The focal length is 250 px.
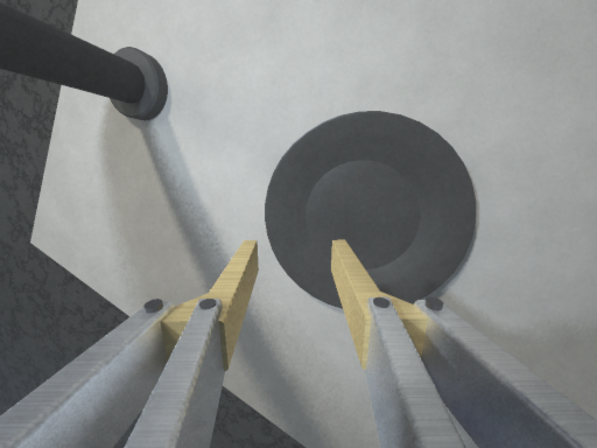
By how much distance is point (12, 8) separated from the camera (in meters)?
0.21

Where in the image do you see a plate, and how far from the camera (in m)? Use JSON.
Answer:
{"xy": [371, 204], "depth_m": 0.311}

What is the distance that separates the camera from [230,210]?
36.5 centimetres

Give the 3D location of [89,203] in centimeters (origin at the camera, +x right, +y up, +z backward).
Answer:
(-36.5, 3.6, -42.9)

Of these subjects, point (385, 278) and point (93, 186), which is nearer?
point (385, 278)

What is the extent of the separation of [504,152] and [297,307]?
0.32m

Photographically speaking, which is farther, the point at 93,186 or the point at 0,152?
the point at 0,152

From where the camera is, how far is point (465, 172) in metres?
0.26

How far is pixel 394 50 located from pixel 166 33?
0.980 feet

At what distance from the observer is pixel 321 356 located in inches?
14.97

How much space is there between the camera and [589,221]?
10.37 inches

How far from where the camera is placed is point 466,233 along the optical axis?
27.7 cm

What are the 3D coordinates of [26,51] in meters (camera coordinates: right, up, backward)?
(-0.236, 0.149, -0.213)

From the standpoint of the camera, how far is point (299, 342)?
0.39 meters

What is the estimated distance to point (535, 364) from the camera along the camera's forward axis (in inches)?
12.09

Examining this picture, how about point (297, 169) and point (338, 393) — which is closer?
point (297, 169)

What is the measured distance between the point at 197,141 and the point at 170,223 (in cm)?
13.8

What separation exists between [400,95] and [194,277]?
1.290 ft
